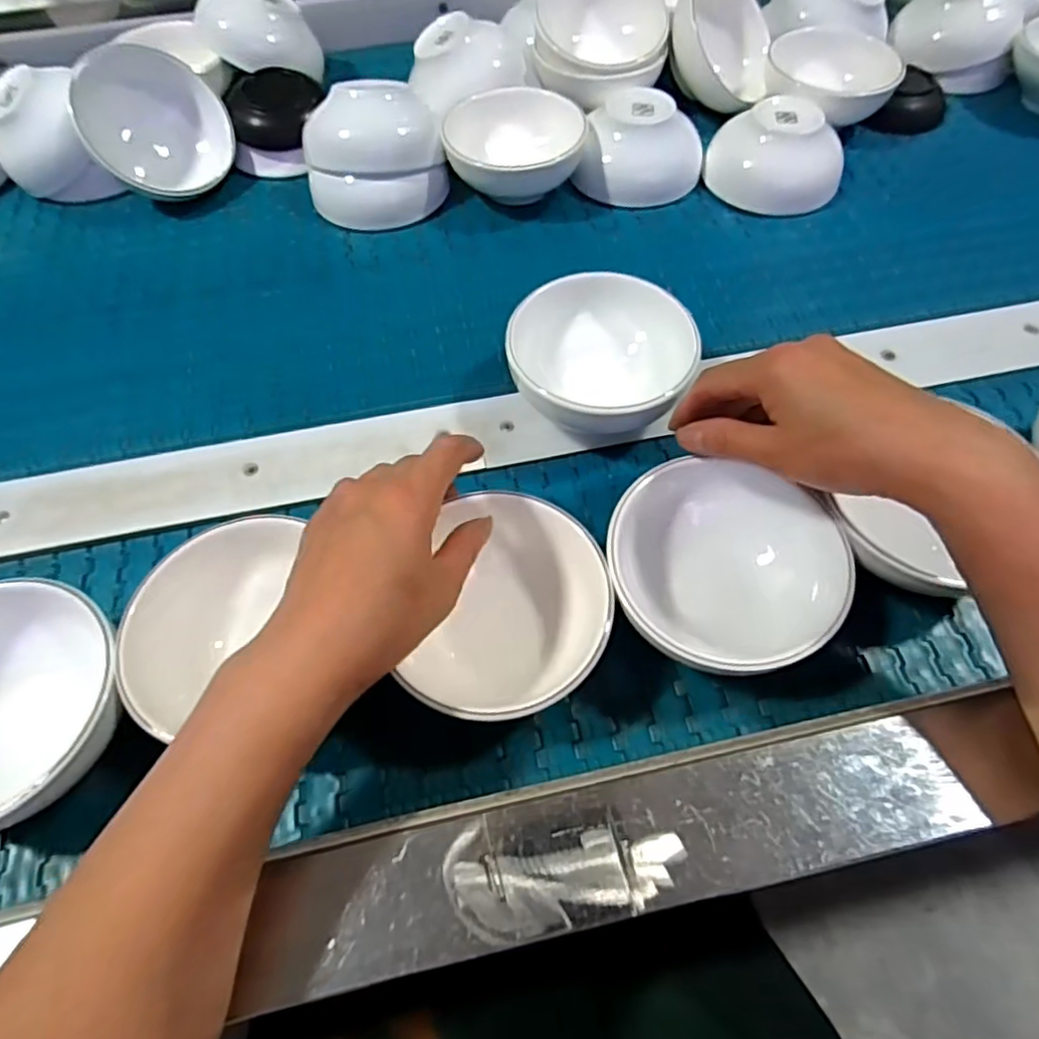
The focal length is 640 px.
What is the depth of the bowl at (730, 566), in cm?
33.6
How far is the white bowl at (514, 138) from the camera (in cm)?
54.1
